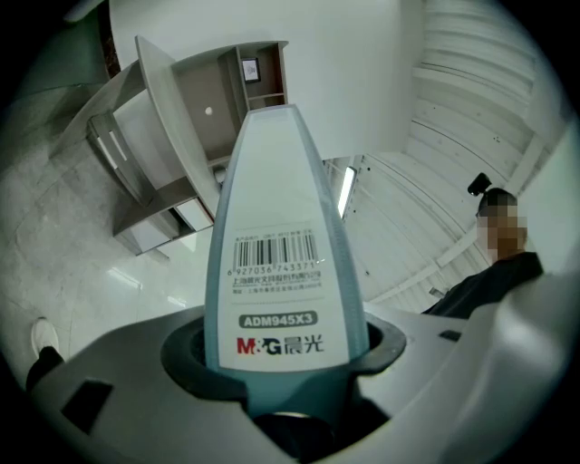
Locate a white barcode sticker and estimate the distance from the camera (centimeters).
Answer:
[275,264], 6.8 centimeters

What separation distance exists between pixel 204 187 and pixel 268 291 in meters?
0.779

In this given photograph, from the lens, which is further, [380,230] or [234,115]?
[380,230]

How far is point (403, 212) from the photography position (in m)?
1.725

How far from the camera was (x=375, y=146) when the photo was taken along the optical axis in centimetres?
120.8

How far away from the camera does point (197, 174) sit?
58.0 cm

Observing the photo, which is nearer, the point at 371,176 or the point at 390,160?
the point at 390,160

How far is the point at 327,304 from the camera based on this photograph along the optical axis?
0.058 meters

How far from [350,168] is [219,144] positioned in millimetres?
1898

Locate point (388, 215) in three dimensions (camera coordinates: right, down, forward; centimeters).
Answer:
(168.9, -30.2, 203.7)

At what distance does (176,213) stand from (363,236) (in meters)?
3.181

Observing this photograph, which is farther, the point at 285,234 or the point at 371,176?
the point at 371,176

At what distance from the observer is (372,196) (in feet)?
7.356

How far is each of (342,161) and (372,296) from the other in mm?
3302

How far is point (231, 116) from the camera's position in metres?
0.674

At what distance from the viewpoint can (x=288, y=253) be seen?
7.0 cm

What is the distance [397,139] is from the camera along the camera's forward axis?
119.5cm

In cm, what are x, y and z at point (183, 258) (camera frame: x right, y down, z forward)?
(-105.1, 25.7, 114.8)
